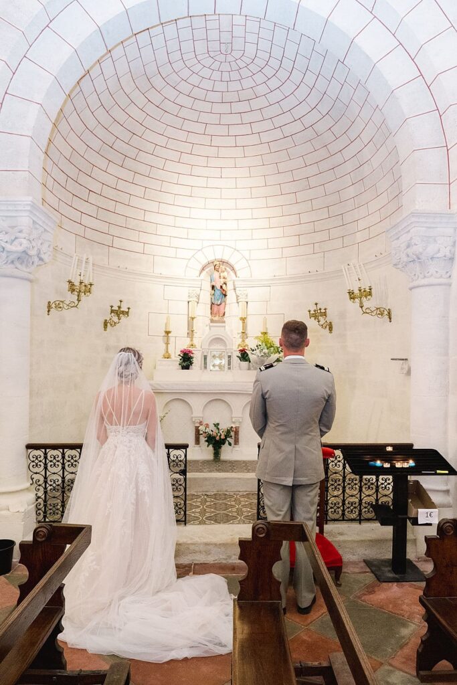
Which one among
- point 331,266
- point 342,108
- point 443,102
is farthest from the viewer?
point 331,266

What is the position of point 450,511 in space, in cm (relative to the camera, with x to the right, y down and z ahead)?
(223, 170, 465)

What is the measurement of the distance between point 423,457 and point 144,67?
6.36 m

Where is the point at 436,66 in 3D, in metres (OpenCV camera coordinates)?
(2.07, -2.75, 4.61)

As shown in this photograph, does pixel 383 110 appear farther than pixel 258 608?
Yes

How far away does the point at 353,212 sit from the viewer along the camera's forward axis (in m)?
7.73

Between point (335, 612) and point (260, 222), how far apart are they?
310 inches

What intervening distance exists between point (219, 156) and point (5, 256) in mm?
5173

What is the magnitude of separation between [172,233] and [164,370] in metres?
2.82

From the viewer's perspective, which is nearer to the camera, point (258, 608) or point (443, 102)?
point (258, 608)

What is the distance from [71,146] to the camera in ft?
22.0

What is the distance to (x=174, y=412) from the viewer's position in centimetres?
726

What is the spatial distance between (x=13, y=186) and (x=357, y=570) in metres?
4.89

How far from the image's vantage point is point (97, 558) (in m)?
3.39

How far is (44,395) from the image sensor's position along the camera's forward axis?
6.16 metres

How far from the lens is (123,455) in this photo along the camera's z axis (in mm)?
3627

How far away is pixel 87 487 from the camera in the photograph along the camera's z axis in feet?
11.9

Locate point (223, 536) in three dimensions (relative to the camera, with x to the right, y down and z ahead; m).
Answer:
(-0.05, 1.88, 4.47)

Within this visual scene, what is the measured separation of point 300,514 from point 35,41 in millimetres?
5093

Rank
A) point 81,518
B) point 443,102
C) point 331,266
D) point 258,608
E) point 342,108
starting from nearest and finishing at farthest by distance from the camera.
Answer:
point 258,608 < point 81,518 < point 443,102 < point 342,108 < point 331,266

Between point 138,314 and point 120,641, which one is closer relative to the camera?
point 120,641

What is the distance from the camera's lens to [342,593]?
3.77 meters

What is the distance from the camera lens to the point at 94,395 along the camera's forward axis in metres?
7.50
